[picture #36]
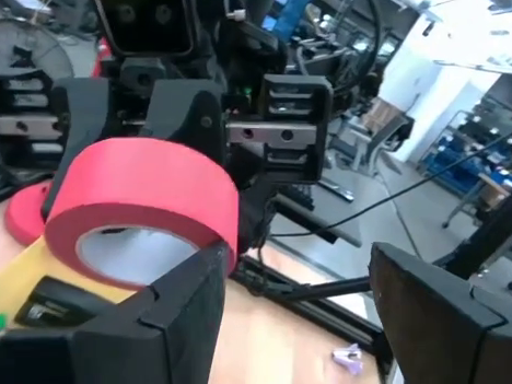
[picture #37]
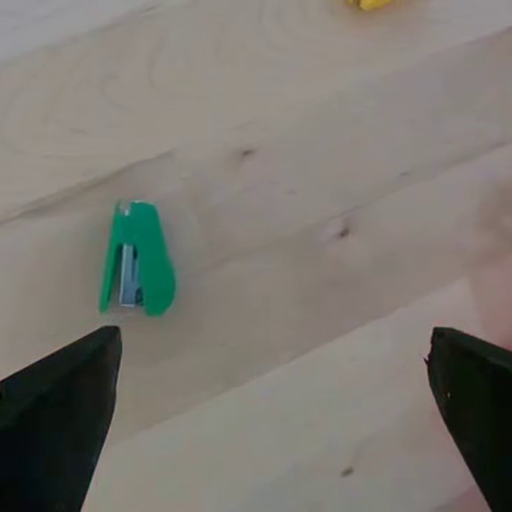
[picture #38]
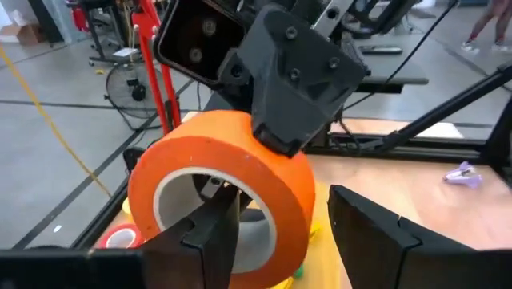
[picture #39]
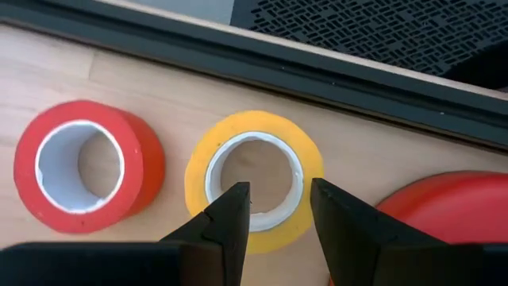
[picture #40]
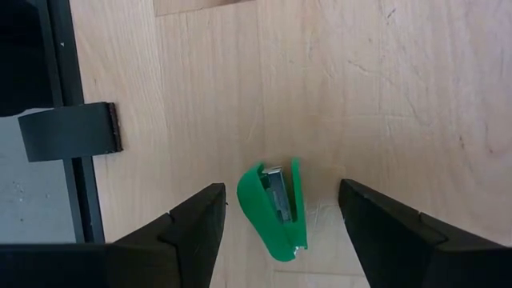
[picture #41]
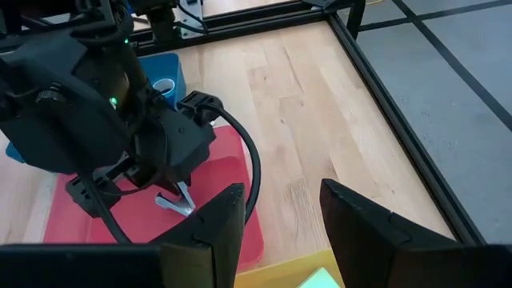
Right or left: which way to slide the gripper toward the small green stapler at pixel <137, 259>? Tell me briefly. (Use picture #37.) Left, judging by the image.
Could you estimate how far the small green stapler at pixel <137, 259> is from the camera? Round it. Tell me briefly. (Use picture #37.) Around 0.15 meters.
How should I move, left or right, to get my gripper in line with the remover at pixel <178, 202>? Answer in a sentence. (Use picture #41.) For the remover at pixel <178, 202>, it's left.
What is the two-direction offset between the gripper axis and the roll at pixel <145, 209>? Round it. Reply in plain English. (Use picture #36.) 0.04 meters left and 0.02 meters up to line up with the roll at pixel <145, 209>.
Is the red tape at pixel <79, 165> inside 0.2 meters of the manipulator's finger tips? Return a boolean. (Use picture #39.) True
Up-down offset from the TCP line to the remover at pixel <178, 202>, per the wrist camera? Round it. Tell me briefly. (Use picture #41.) Just 0.15 meters down.
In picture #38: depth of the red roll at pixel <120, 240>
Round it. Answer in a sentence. I'd say 0.40 meters.
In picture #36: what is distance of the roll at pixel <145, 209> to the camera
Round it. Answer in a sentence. The depth is 0.10 meters.
